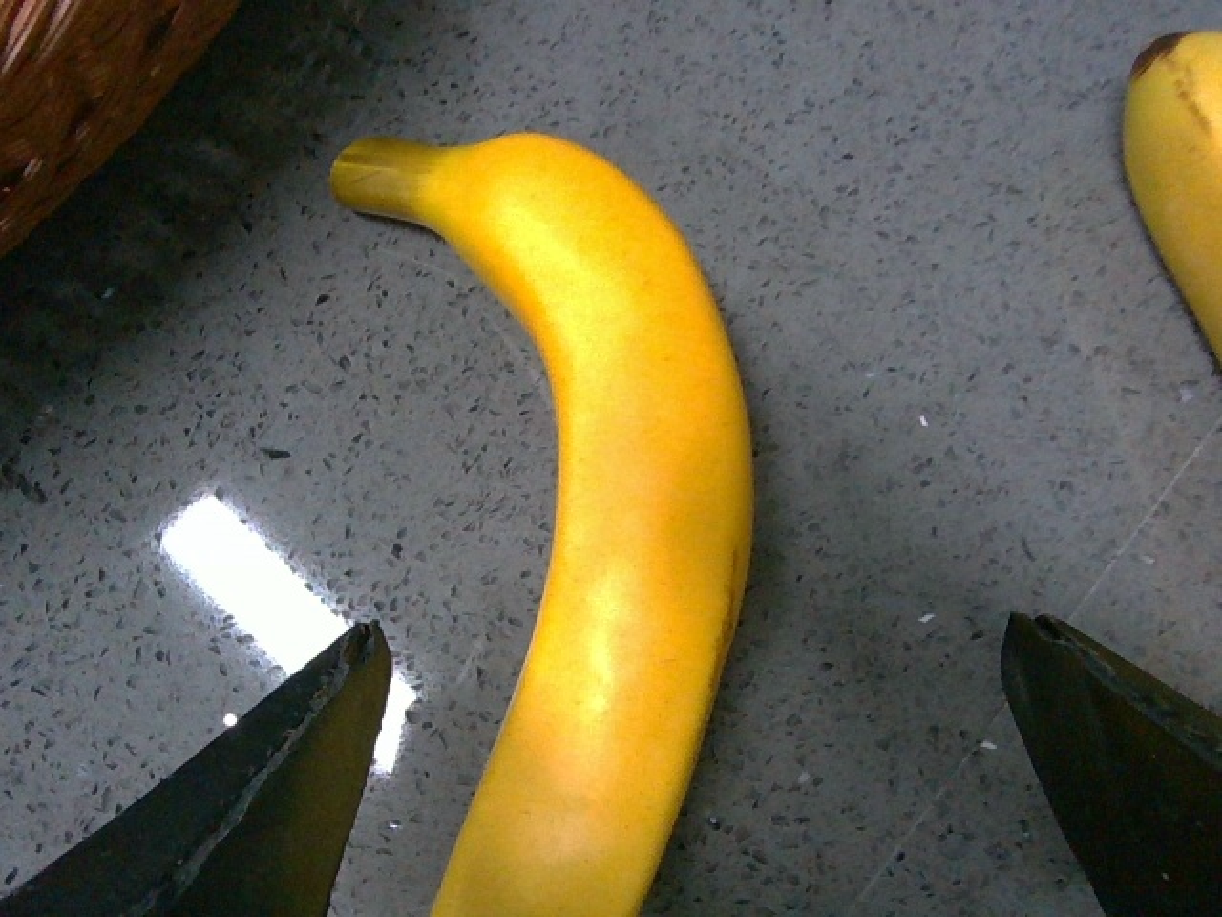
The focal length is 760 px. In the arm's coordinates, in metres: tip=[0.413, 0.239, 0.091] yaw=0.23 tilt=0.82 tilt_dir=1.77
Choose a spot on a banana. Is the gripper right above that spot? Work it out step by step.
Banana: pixel (632, 478)
Going straight down, the gripper lands at: (653, 649)
Error right in the image ~ -0.004 m
Error up in the image ~ 0.029 m
Image right, in the arm's axes = (cos(yaw), sin(yaw)) = (cos(0.23), sin(0.23)) = (0.974, 0.228)
Image up, in the arm's axes = (-sin(yaw), cos(yaw)) = (-0.228, 0.974)
Move = error right * image right + error up * image up = -0.004 * (0.974, 0.228) + 0.029 * (-0.228, 0.974) = (-0.011, 0.027) m
Goal = tip + move = (0.413, 0.239) + (-0.011, 0.027) = (0.402, 0.266) m
Distance to move = sqrt((-0.011)**2 + 0.027**2) = 0.029 m
Lined up (within 0.02 m)? 0.029 >= 0.02, so no
